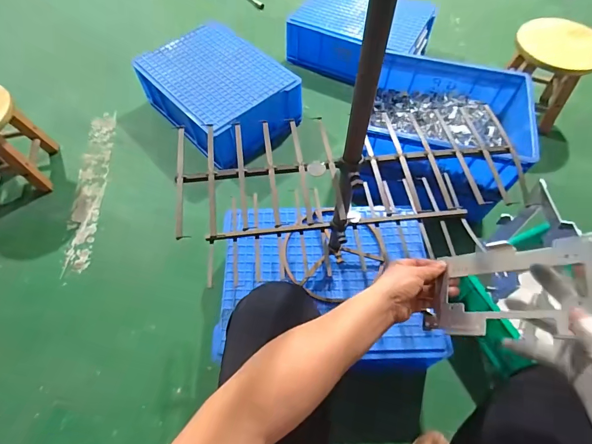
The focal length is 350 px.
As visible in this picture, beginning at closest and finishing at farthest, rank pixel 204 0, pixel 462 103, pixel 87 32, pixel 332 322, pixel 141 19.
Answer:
1. pixel 332 322
2. pixel 462 103
3. pixel 87 32
4. pixel 141 19
5. pixel 204 0

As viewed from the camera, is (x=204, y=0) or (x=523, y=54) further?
(x=204, y=0)

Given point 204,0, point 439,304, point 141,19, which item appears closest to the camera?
point 439,304

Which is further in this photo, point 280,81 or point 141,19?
point 141,19

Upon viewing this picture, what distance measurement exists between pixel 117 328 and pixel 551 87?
1.460m

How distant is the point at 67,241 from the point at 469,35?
188.3cm

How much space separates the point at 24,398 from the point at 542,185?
1.117 metres

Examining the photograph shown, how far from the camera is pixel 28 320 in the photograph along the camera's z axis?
88.5 centimetres

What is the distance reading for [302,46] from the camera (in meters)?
1.219

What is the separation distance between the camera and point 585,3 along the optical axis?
1.437m

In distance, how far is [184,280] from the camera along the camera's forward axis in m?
0.882

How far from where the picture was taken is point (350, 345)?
40.4 centimetres

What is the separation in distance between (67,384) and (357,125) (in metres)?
0.875

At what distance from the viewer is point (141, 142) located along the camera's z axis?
1095mm

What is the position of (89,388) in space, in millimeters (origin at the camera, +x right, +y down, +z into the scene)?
(-477, 383, 805)

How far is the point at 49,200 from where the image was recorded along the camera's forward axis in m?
1.073

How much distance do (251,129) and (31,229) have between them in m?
0.732

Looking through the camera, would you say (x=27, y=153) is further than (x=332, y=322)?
Yes

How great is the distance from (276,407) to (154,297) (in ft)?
2.116

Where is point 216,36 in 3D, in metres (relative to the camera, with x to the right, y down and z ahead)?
(-0.256, -0.594, 1.120)

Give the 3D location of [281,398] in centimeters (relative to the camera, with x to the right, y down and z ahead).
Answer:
(-1.4, 17.1, 33.9)

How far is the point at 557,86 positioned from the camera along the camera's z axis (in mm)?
1080

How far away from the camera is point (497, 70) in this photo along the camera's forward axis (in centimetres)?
88.2
